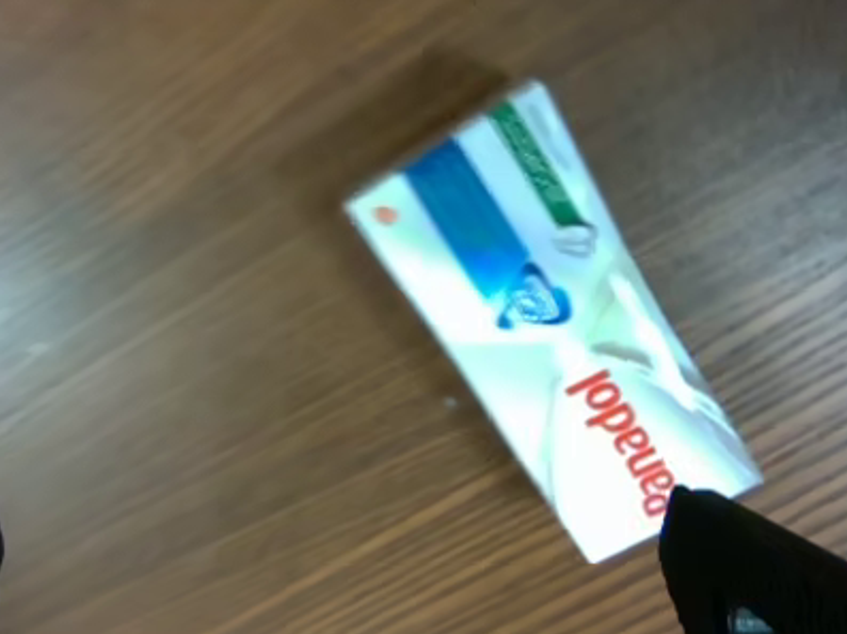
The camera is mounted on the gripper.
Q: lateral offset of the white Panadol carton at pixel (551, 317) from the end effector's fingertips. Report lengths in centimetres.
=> About 4.7cm to the right, I think.
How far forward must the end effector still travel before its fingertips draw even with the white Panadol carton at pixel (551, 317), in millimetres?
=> The white Panadol carton at pixel (551, 317): 68mm.
